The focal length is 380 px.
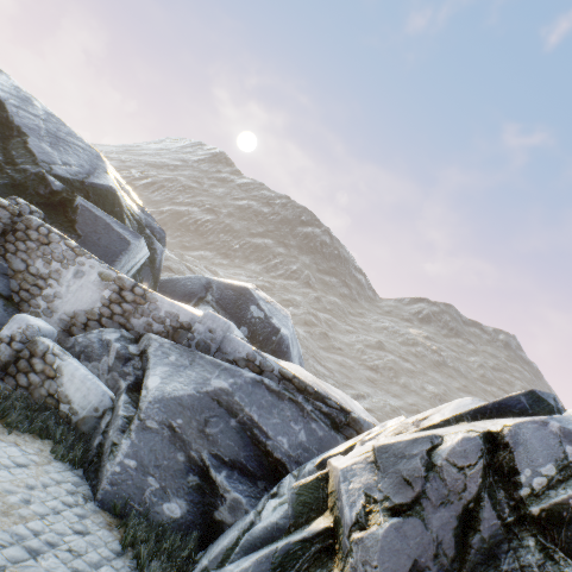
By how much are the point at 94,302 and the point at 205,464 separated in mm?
4965

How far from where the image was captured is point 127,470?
21.3ft

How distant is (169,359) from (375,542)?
5204 millimetres

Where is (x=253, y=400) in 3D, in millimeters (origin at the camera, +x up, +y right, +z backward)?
(-2096, -552, -7447)

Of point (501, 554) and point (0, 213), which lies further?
point (0, 213)

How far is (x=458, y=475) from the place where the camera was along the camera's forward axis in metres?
4.13

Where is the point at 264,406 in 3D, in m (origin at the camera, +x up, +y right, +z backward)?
(-2.22, -0.35, -7.47)

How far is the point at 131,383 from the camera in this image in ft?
25.9

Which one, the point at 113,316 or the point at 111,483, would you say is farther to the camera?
the point at 113,316

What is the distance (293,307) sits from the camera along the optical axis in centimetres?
6280

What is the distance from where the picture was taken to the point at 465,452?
4.26m

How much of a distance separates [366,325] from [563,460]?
251 ft

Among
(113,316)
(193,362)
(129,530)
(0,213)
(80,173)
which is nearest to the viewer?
(129,530)

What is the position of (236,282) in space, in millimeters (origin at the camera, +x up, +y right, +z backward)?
(271, -2508, -20361)

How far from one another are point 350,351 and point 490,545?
184 ft

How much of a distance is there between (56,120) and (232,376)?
14.5 m

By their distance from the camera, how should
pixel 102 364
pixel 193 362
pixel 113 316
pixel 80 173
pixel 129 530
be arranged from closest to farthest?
pixel 129 530 → pixel 193 362 → pixel 102 364 → pixel 113 316 → pixel 80 173

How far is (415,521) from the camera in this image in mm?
3946

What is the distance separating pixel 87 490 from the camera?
6.47 metres

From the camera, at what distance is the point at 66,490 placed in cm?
617

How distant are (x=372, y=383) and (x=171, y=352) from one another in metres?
44.9

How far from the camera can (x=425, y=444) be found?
14.8ft

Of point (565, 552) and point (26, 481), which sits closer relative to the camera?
point (565, 552)
